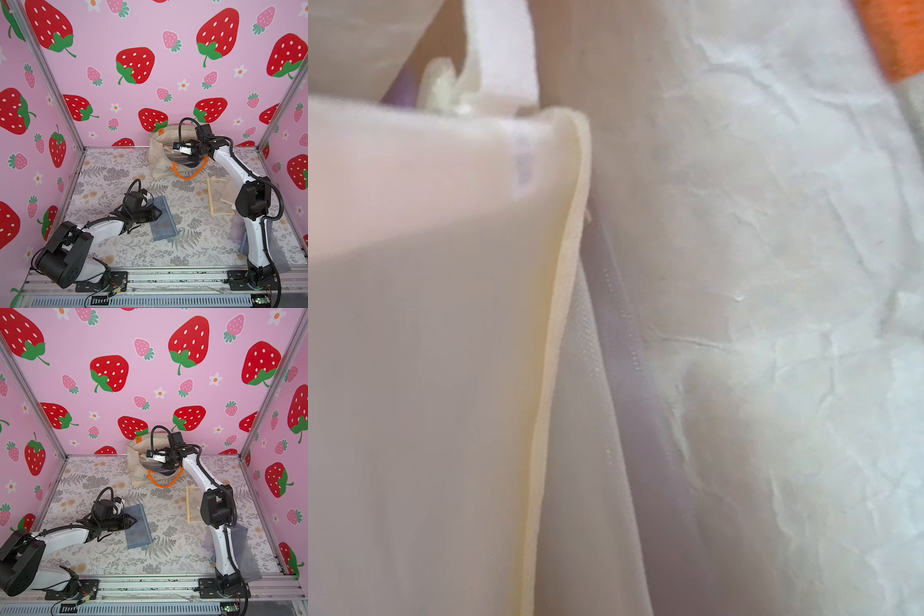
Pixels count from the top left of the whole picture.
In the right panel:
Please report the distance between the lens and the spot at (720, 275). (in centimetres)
20.0 centimetres.
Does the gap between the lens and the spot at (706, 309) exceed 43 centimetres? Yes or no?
No.
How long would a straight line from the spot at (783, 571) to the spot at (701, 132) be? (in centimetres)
12.4 centimetres.
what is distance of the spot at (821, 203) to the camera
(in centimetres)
18.0 centimetres.
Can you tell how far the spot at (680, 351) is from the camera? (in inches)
8.7 inches.
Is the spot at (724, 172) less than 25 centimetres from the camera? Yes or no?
Yes.
